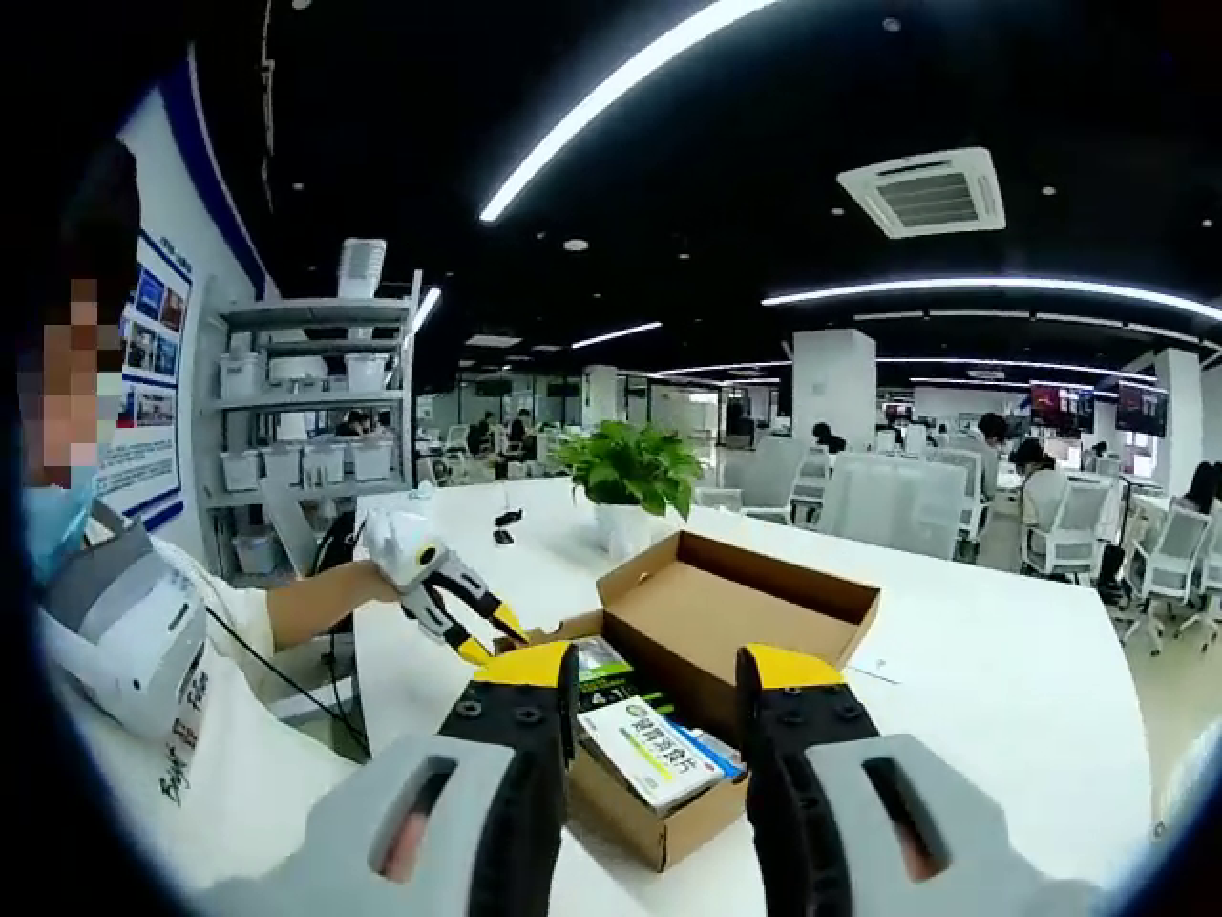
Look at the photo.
**With the carton at pixel (697, 597) as the destination, does the green plant travel closer to the camera or farther from the camera?
[A] closer
[B] farther**
A

**Does the green plant come in wider than 330mm?
[A] No
[B] Yes**
A

